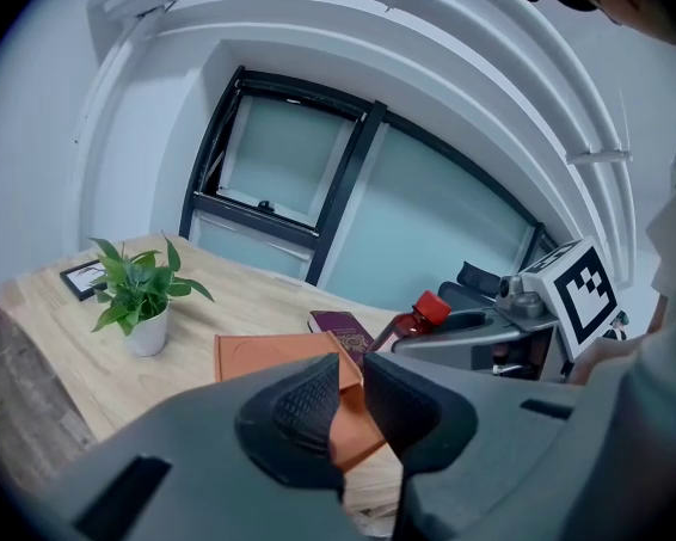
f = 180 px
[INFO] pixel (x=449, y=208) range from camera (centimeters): 106.7
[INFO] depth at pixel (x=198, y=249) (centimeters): 70.5
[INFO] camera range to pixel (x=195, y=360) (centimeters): 27.8
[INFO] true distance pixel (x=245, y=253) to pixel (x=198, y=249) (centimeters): 40.4
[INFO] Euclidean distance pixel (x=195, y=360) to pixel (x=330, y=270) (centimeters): 94.2
